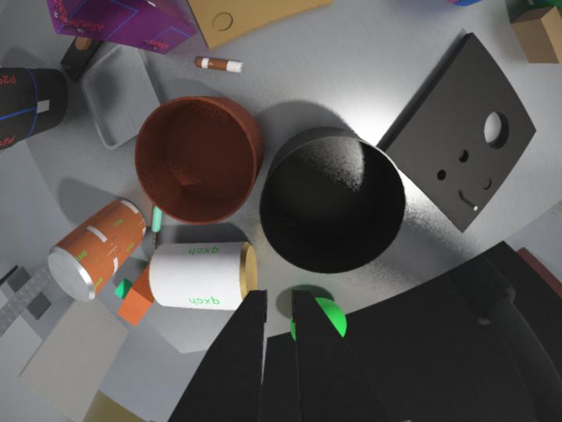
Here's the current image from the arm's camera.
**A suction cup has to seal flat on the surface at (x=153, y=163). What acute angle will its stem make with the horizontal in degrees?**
0°

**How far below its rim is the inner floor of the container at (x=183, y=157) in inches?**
2.2in

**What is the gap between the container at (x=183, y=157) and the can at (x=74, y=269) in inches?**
2.7in

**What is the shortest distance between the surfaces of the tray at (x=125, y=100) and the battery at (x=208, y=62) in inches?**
1.9in

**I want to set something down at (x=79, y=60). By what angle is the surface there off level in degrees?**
0°

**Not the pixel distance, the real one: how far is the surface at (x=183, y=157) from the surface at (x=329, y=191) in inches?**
6.1in

